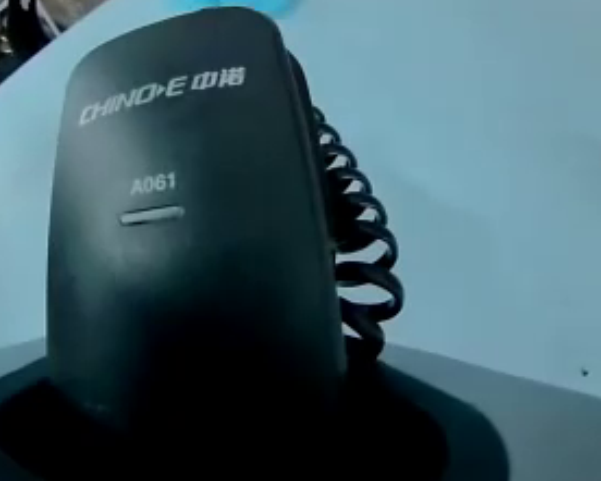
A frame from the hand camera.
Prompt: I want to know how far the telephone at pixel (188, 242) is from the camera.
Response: 8.0 centimetres

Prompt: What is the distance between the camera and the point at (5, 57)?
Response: 88.2 centimetres

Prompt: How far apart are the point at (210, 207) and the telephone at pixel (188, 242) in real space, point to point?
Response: 1.0 centimetres

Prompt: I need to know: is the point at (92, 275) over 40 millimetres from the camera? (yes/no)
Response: yes

